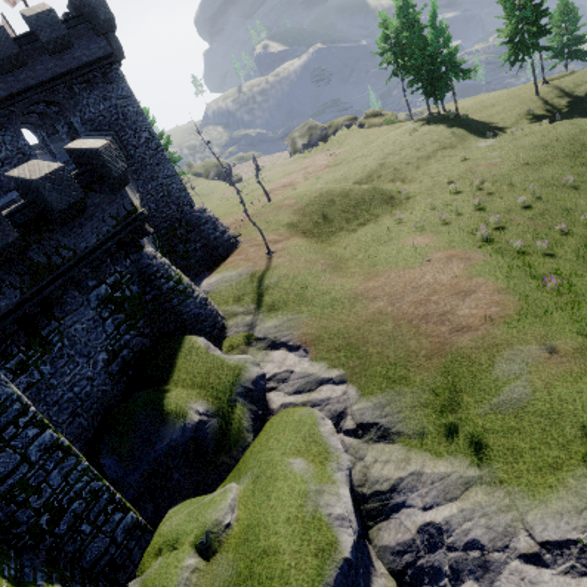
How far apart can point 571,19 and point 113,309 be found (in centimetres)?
6293

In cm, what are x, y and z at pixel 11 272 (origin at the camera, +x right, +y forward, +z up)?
(-949, 1674, 70)

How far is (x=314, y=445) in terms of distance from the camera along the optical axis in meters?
14.9

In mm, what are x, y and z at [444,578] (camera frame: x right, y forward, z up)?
(3835, 11684, -7202)

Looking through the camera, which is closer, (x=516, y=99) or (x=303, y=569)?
(x=303, y=569)

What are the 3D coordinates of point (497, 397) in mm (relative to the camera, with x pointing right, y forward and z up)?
(6329, 14186, -3196)

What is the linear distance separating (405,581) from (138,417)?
35.6ft

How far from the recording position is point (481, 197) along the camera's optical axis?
2854cm

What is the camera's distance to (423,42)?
46425 mm

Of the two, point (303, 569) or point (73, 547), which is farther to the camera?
point (73, 547)

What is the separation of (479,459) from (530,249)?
12817 millimetres

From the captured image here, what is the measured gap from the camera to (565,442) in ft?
38.9

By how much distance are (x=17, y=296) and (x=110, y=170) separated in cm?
615

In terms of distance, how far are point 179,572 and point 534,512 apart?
8711 millimetres

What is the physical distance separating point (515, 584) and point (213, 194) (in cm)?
6133

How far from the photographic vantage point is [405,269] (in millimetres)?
22608

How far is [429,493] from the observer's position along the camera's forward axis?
44.1ft

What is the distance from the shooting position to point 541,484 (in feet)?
37.7

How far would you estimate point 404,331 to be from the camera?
1876 centimetres

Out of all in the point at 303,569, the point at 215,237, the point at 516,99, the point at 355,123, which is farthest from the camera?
the point at 355,123

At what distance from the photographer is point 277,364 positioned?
798 inches

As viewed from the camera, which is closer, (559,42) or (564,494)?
(564,494)

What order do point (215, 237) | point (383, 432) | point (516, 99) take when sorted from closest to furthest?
point (383, 432) < point (215, 237) < point (516, 99)
